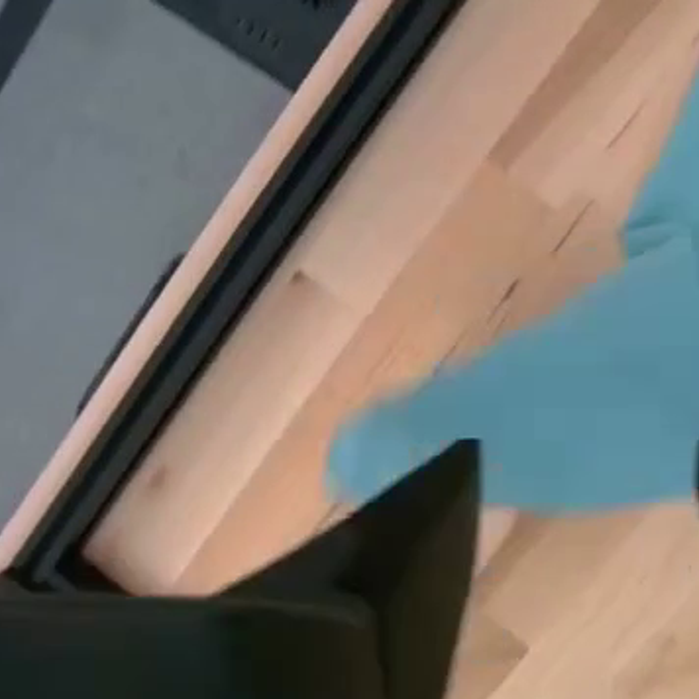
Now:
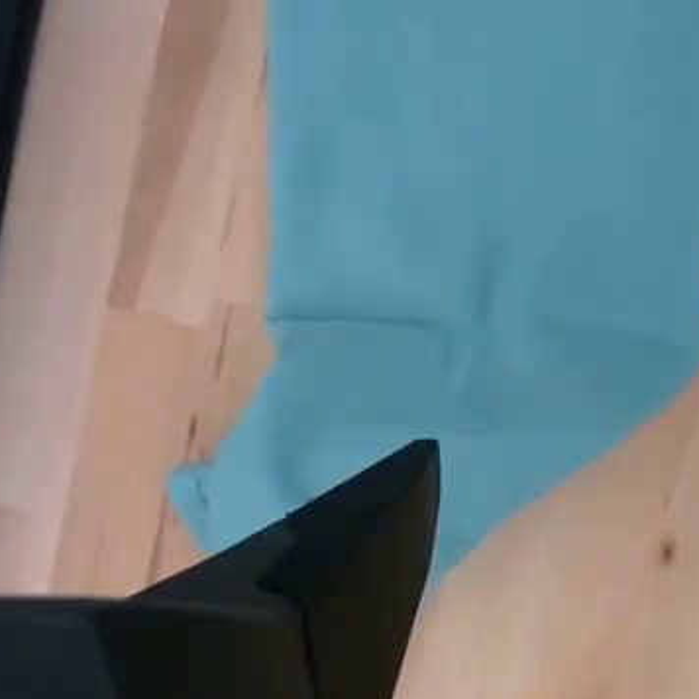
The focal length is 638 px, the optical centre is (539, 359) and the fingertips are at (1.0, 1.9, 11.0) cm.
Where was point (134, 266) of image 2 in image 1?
[523, 134]
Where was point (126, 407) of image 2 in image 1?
[462, 249]
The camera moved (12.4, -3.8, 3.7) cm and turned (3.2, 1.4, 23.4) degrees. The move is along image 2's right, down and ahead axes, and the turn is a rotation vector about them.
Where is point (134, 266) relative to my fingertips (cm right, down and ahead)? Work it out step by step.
Same point in image 1: (523, 134)
Lens distortion: small
Without the rotation = (523, 134) rotated by (-3.2, -1.4, -23.4) degrees = (429, 199)
Parallax in x = 429 - 134 = 295 px
Pixels from centre = 429 - 539 = -110 px
Depth = (focal length * move right - pixels from centre * move ahead) / parallax = (638 * 12.4 - (-110) * 3.7) / 295 = (7911.2 - (-407)) / 295 = 8318.2 / 295 = 28.2 cm
Right of the camera ≈ -18.1 cm
Down from the camera ≈ -4.2 cm
From the fingertips = (right, down, depth) - fingertips = (-18.1, -4.2, 28.2) - (1.0, 1.9, 11.0) = (-19.1, -6.1, 17.2) cm
Would the fingertips close on that exact spot? no
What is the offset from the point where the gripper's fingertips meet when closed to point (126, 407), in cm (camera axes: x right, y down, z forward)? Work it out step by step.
Same point in image 1: (462, 249)
Lens distortion: small
Without the rotation = (462, 249) rotated by (-3.2, -1.4, -23.4) degrees = (417, 327)
Parallax in x = 417 - 126 = 291 px
Pixels from centre = 417 - 539 = -122 px
Depth = (focal length * move right - pixels from centre * move ahead) / parallax = (638 * 12.4 - (-122) * 3.7) / 291 = (7911.2 - (-451.4)) / 291 = 8362.6 / 291 = 28.7 cm
Right of the camera ≈ -18.8 cm
Down from the camera ≈ 2.2 cm
From the fingertips = (right, down, depth) - fingertips = (-18.8, 2.2, 28.7) - (1.0, 1.9, 11.0) = (-19.8, 0.3, 17.7) cm
Would the fingertips close on that exact spot? no
